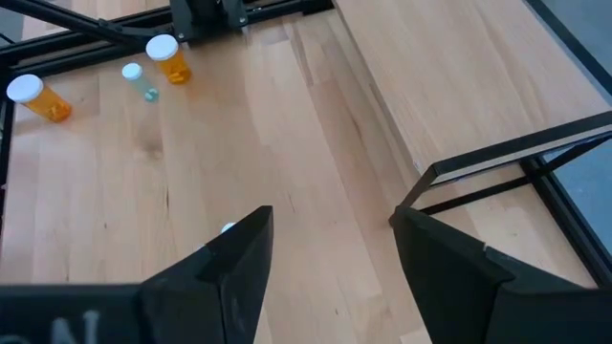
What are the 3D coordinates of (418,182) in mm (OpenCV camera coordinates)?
(100, 11, 276)

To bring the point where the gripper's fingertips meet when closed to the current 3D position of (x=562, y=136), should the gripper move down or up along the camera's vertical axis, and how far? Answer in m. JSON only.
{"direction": "up", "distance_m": 0.046}

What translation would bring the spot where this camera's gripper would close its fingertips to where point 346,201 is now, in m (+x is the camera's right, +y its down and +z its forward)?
(0.044, 0.023, 0.308)

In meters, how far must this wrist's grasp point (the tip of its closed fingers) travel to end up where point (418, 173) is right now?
0.190

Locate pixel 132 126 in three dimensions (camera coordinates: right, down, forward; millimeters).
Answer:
(-272, -68, 481)

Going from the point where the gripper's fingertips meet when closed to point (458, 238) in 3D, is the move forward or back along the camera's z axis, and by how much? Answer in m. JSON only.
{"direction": "back", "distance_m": 0.028}

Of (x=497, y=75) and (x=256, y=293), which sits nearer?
(x=256, y=293)

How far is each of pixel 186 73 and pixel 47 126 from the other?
9.36 inches

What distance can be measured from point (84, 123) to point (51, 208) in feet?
0.460

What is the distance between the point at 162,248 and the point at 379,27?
1.252ft

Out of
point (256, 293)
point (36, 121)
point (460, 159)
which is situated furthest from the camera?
point (36, 121)

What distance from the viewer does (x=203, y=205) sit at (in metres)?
0.424

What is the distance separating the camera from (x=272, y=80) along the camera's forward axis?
50.3 centimetres

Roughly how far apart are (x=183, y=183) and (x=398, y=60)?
0.324 metres

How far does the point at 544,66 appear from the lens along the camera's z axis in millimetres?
308

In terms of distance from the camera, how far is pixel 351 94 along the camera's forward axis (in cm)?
48.4

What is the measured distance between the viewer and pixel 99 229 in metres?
0.418

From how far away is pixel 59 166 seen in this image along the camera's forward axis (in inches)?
18.10

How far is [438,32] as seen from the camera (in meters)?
0.335

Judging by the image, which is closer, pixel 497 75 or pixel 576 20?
pixel 497 75

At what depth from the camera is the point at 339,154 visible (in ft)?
1.460

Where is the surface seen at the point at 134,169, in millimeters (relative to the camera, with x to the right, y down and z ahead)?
(-252, 0, 451)

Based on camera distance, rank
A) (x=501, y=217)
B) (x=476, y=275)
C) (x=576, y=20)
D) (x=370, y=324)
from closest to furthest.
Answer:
(x=476, y=275), (x=370, y=324), (x=501, y=217), (x=576, y=20)

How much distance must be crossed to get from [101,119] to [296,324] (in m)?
0.429

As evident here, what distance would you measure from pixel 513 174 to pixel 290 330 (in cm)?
35.4

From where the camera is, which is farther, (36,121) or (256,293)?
(36,121)

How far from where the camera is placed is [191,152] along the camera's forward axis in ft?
1.500
